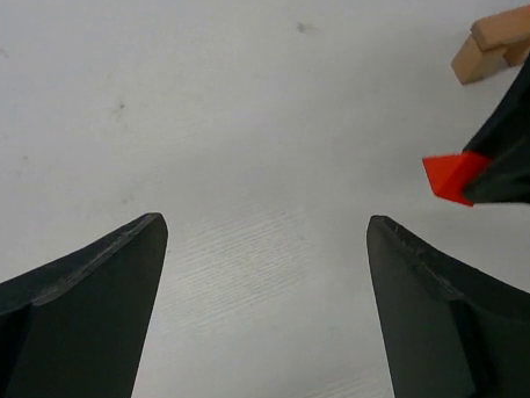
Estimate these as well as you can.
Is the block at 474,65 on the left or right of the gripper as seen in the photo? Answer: Right
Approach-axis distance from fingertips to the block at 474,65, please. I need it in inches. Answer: Approximately 9.9 inches
